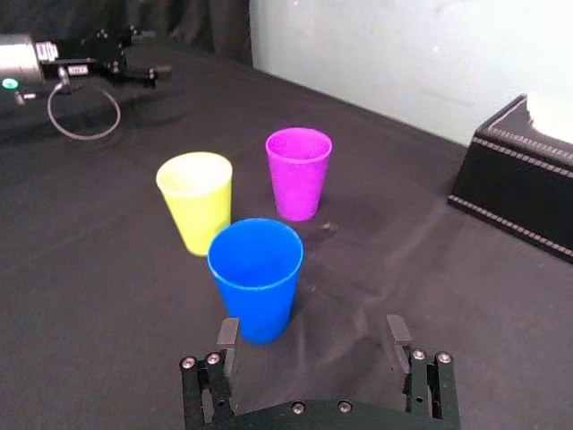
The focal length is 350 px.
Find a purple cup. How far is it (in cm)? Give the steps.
Pixel: (297, 151)
Endpoints: (299, 128), (299, 220)
Span in pixels = 220 - 128 = 92 px
Actual span ≈ 9.6 cm
Depth = focal length × actual span / span in pixels = 350 × 9.6 / 92 = 36.5 cm
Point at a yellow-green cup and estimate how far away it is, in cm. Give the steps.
Pixel: (193, 179)
Endpoints: (171, 214), (231, 187)
Span in pixels = √((231 - 171)² + (214 - 187)²) = 66 px
Actual span ≈ 5.8 cm
Depth = focal length × actual span / span in pixels = 350 × 5.8 / 66 = 30.8 cm
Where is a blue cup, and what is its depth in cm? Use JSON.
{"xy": [255, 255], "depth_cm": 27.5}
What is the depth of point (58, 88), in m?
0.421
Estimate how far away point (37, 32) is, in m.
0.727
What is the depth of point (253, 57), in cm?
111.9
